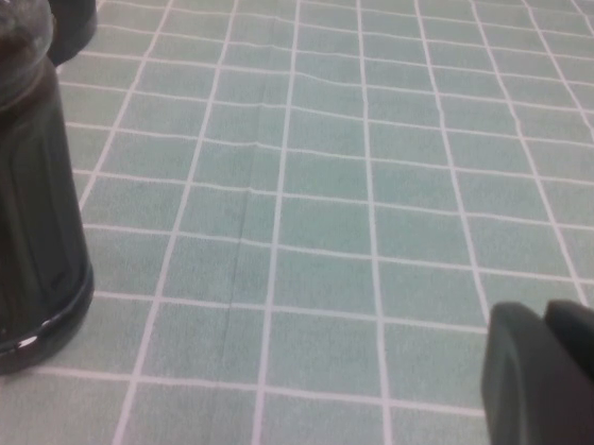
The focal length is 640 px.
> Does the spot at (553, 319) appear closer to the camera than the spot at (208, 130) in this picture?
Yes
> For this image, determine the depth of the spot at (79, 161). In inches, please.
13.6
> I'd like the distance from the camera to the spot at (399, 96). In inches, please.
16.9
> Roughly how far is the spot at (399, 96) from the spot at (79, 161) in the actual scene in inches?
8.2
